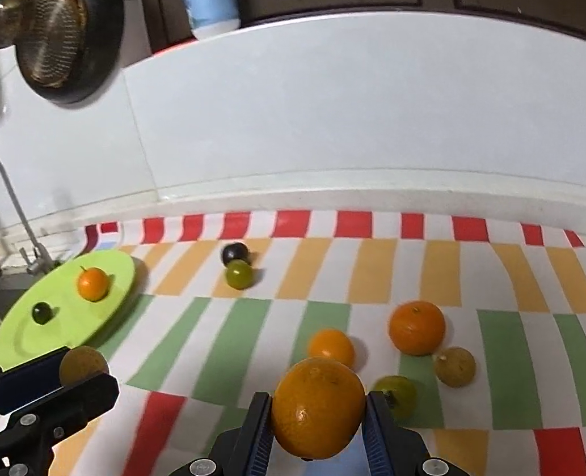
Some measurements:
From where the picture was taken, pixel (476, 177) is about 36.7 centimeters away.
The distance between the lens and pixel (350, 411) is 9.6 centimeters.
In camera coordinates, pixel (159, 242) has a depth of 46.8 centimeters.
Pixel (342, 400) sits 9.7 centimeters from the camera.
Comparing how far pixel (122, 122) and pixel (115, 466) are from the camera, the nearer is pixel (115, 466).
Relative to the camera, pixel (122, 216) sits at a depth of 50.2 centimeters.
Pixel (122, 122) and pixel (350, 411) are 48.1 centimeters apart.
